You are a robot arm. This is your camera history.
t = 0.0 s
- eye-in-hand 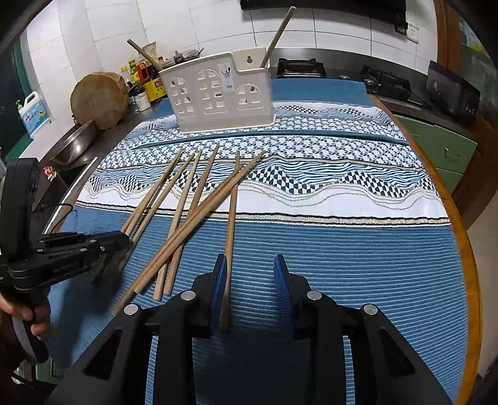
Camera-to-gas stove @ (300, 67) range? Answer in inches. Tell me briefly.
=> It's roughly 24.1 in from the lens.
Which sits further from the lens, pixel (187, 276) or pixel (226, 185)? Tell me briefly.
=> Pixel (226, 185) is more distant.
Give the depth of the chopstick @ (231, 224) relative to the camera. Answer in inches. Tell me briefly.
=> I'd say 7.8 in.
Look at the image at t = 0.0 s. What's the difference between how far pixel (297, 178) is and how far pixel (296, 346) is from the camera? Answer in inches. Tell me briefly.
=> 4.4 in farther.
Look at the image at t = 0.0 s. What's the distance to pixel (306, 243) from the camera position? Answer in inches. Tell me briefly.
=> Pixel (306, 243) sits about 6.9 in away.
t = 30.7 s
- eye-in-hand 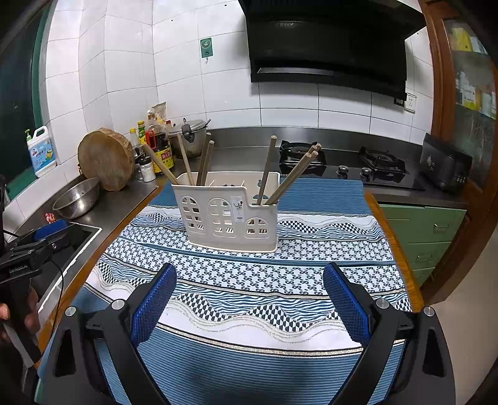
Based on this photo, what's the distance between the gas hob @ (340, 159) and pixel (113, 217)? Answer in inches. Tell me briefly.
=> It comes to 40.3 in.
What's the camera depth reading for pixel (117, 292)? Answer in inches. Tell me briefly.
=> About 11.7 in from the camera.
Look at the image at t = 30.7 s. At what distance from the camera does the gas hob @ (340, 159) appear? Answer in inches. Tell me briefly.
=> Roughly 33.6 in from the viewpoint.
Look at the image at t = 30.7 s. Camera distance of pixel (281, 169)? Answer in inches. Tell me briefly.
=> Roughly 30.7 in from the viewpoint.
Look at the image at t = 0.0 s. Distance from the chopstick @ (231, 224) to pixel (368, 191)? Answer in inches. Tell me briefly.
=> roughly 6.7 in
